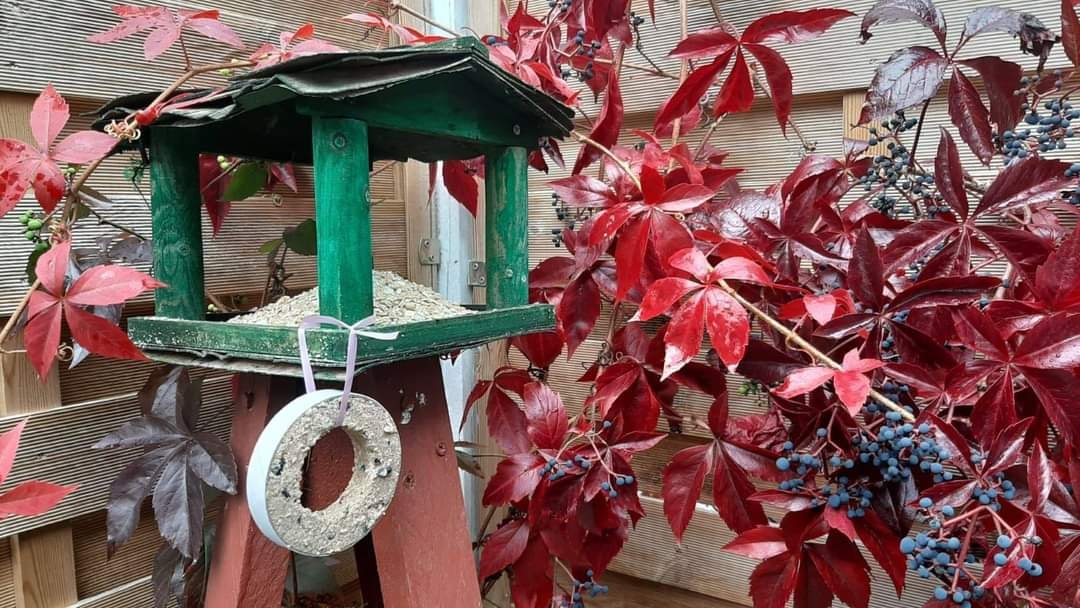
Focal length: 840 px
From this vantage point, how far off is the bird seed pile?
A: 57.2 inches B: 27.4 inches

B

Estimate how far from the lens the vine stem at <807, 346> is.
A: 44.1 inches B: 25.6 inches

B

How far should the jaws open to grab the green wooden post at <343, 217>?
A: 0.9 inches B: 1.5 inches C: 0.5 inches

B

